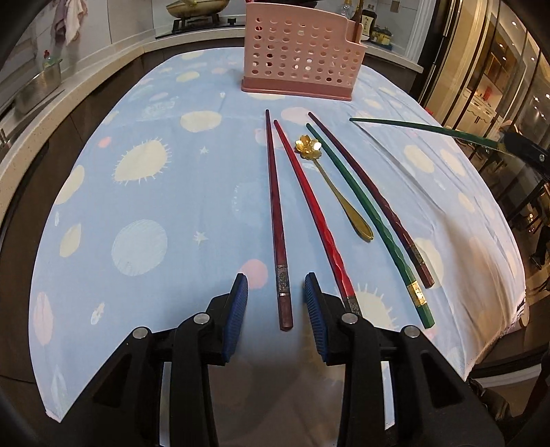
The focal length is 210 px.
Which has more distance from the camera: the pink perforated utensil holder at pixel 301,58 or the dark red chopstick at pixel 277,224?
the pink perforated utensil holder
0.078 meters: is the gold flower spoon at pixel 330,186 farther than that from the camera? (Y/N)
Y
